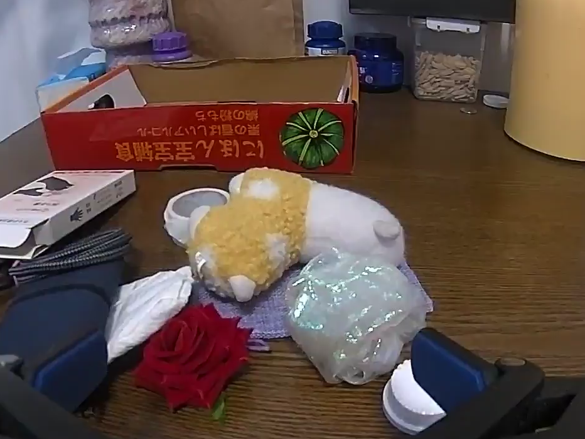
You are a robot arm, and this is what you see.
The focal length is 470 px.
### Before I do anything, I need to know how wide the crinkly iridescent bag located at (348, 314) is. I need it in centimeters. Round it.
~6 centimeters

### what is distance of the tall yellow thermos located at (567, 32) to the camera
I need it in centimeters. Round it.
~38 centimeters

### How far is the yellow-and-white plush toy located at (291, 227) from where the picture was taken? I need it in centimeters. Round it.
~28 centimeters

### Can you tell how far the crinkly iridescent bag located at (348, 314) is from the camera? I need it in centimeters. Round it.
~21 centimeters

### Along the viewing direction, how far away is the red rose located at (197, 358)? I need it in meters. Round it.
~0.21 meters

